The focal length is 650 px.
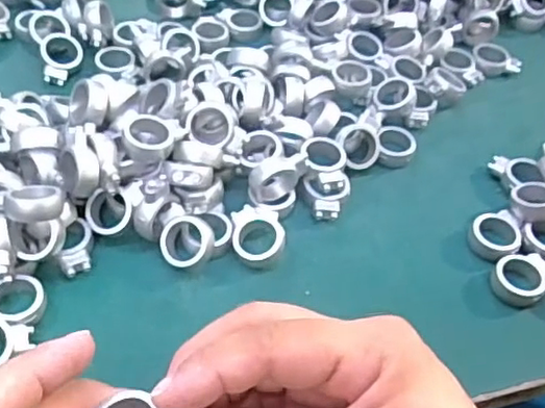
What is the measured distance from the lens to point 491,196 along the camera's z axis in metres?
0.370

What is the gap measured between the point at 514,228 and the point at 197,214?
0.168m

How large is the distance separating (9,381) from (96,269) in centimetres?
13.4

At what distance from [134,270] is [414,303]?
0.139 m

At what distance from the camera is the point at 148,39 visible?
15.96 inches

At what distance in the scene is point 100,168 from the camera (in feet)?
1.027

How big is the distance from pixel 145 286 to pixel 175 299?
1.7 centimetres

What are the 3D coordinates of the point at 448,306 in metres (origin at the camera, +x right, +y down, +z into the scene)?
(0.088, 0.051, 0.323)

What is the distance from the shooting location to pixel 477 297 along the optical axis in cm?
32.7

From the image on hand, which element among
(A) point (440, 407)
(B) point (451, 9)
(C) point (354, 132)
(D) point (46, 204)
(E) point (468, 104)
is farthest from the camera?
(B) point (451, 9)

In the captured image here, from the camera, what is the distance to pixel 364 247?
1.122ft

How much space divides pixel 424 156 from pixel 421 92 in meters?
0.046

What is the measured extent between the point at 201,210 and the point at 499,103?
22.3cm

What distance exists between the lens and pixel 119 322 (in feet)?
0.985

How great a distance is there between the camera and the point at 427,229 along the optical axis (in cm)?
35.4

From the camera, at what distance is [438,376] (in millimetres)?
195

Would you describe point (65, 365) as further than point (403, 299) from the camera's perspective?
No

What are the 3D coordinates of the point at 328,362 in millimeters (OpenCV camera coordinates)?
(17, 48, 193)

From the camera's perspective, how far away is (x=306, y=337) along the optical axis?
19.5 cm

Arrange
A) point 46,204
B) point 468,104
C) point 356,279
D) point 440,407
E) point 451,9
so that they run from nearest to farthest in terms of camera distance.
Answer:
1. point 440,407
2. point 46,204
3. point 356,279
4. point 468,104
5. point 451,9

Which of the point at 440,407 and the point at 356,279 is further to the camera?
the point at 356,279

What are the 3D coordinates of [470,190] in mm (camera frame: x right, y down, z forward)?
(113, -7, 374)

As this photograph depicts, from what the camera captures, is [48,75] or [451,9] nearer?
[48,75]
